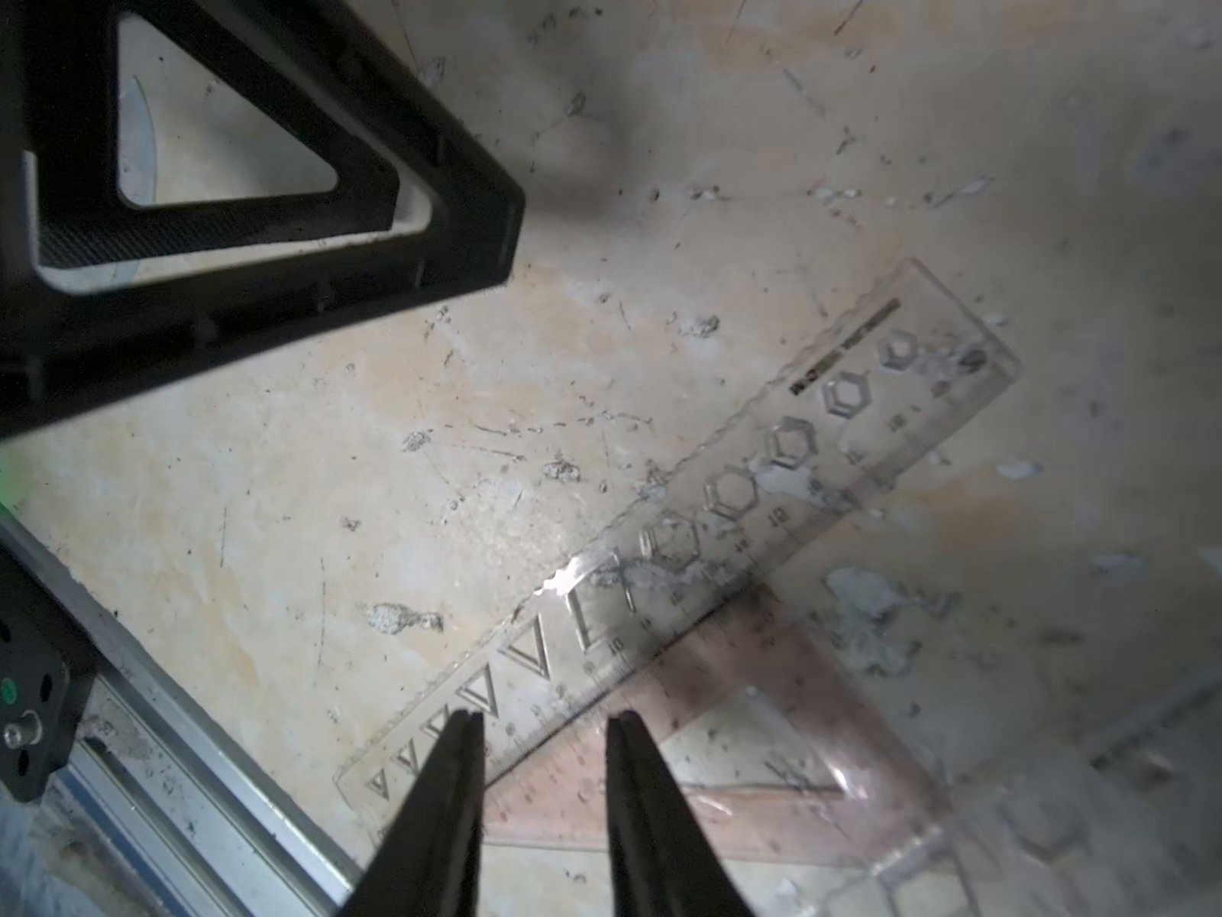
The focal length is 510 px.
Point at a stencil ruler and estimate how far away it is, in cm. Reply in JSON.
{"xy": [907, 364], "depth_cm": 10.9}
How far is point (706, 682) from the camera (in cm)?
12.5
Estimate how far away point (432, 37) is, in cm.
14.4
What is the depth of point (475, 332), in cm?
14.3
